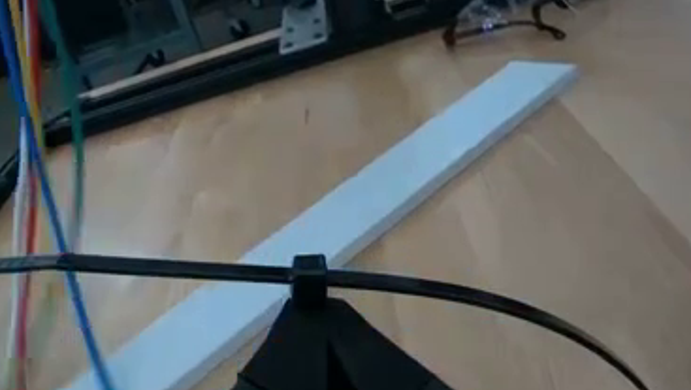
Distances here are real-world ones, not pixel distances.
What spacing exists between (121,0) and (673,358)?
11.509 ft

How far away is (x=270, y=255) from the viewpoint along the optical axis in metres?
0.346

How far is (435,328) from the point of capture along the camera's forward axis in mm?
272

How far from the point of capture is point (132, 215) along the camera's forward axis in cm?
44.4

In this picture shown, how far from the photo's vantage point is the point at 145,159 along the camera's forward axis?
0.529m

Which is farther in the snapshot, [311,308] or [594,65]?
[594,65]

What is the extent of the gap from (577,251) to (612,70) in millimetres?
192

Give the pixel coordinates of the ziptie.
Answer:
(230, 270)

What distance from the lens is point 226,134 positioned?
20.79 inches

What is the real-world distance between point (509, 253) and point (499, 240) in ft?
0.038

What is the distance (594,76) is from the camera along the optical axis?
1.426ft

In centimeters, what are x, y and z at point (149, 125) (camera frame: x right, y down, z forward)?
(-19.9, -7.1, 60.5)

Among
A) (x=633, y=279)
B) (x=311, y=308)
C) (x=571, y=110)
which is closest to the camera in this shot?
(x=311, y=308)

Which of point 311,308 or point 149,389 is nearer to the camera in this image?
point 311,308

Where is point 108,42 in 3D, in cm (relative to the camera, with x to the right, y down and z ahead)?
(-135.7, -87.3, 338.2)

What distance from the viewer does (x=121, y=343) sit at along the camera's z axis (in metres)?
0.316

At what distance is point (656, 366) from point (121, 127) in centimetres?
54.1

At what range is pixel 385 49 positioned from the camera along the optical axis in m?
0.593

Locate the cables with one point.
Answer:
(34, 159)
